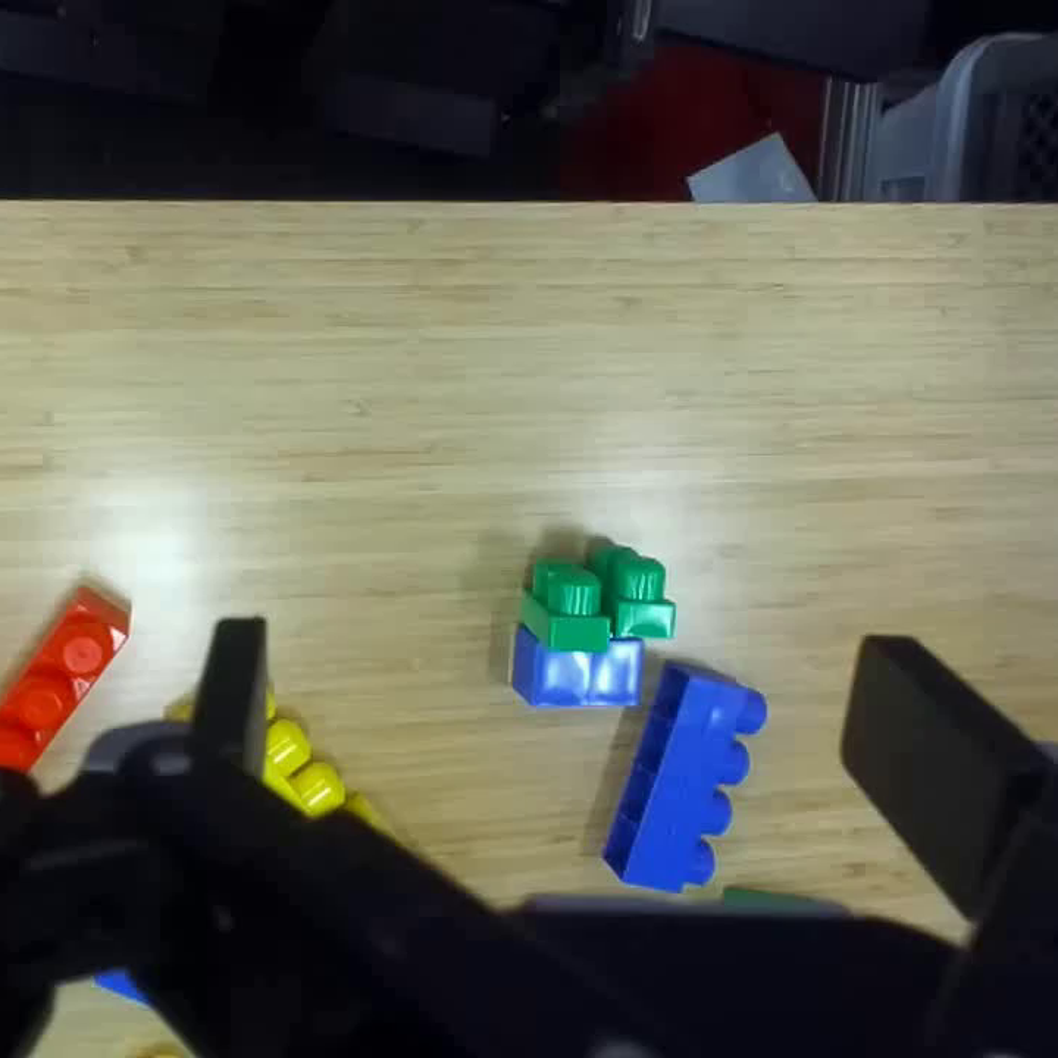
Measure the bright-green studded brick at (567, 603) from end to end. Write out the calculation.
Actual size ≈ 4.5 cm
Endpoints: (565, 650), (569, 564)
Size in the image = √((569 − 565)² + (650 − 564)²) = 86 px
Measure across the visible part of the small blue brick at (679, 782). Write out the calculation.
Actual size ≈ 5.9 cm
Endpoints: (632, 767), (728, 799)
Size in the image = √((728 − 632)² + (799 − 767)²) = 101 px
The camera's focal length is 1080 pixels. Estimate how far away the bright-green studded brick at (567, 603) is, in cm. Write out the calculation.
Depth = focal length × actual size / size in the image = 1080 × 4.5 / 86 = 56.5 cm
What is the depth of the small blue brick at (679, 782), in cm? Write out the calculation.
Depth = focal length × actual size / size in the image = 1080 × 5.9 / 101 = 63.1 cm
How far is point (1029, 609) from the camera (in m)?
0.663
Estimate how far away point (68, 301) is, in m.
0.536
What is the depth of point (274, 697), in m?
0.589
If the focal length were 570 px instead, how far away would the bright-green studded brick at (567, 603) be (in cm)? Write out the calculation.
Depth = focal length × actual size / size in the image = 570 × 4.5 / 86 = 29.8 cm
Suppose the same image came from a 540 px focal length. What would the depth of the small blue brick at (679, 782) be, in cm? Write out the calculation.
Depth = focal length × actual size / size in the image = 540 × 5.9 / 101 = 31.5 cm
